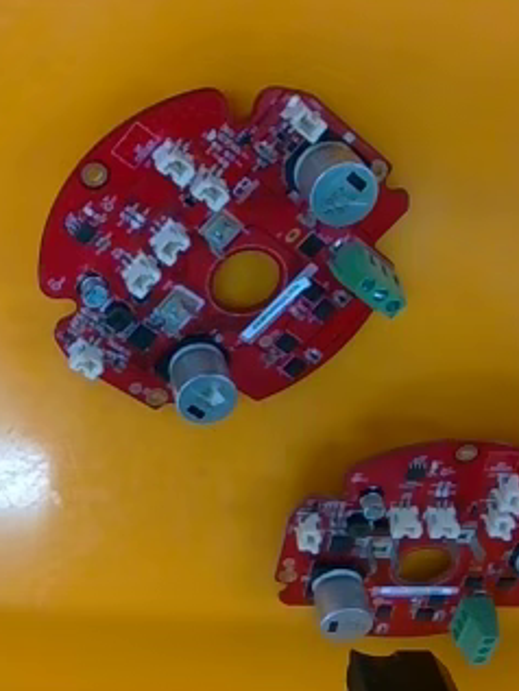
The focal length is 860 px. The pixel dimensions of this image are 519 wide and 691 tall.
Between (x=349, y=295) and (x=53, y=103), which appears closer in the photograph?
(x=53, y=103)

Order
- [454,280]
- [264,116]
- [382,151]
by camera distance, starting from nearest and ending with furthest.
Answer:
[264,116], [382,151], [454,280]

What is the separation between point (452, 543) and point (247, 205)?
127 mm

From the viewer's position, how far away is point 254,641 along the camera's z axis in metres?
0.295

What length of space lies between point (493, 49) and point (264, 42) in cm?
5.6

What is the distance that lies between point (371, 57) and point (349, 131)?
0.063ft

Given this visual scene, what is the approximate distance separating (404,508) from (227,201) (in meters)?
0.110

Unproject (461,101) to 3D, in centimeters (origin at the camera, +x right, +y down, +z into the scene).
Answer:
(5.0, -6.1, 21.5)

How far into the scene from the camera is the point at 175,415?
248 mm

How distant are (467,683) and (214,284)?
18.4 cm

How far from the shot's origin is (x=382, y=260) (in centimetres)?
22.6

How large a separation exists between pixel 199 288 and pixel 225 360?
0.025m

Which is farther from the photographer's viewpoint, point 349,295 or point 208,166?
point 349,295

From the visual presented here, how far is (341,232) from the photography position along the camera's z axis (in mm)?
221

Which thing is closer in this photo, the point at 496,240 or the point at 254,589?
the point at 496,240

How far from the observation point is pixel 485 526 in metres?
0.269

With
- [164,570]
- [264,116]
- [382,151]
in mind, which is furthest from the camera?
[164,570]

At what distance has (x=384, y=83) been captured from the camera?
0.210 metres

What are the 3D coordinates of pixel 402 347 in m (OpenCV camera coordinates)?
(0.040, 0.000, 0.247)

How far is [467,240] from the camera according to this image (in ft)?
0.767

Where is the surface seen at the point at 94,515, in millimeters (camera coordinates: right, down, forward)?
(-50, 52, 262)

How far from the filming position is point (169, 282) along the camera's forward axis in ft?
0.707

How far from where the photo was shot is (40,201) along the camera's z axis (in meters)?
0.212
